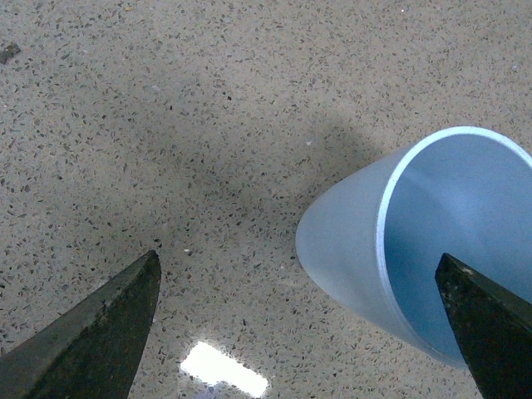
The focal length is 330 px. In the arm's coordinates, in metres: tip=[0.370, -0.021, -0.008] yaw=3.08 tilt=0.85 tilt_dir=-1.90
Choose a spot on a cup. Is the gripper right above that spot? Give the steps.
Cup: at (349, 241)
Going straight down, the gripper lands at: (231, 285)
Error right in the picture ≈ 0.021 m
Error up in the picture ≈ 0.012 m
Picture right, in the arm's axes = (cos(yaw), sin(yaw)) = (cos(3.08), sin(3.08)) = (-0.998, 0.062)
Picture up, in the arm's axes = (-sin(yaw), cos(yaw)) = (-0.062, -0.998)
Move = error right · picture right + error up · picture up = 0.021 · (-0.998, 0.062) + 0.012 · (-0.062, -0.998) = (-0.022, -0.011) m
Goal = tip + move = (0.370, -0.021) + (-0.022, -0.011) = (0.348, -0.032) m
Length of the move = √((-0.022)² + (-0.011)²) = 0.025 m
Lined up (within 0.02 m)? 0.025 ≥ 0.02, so no
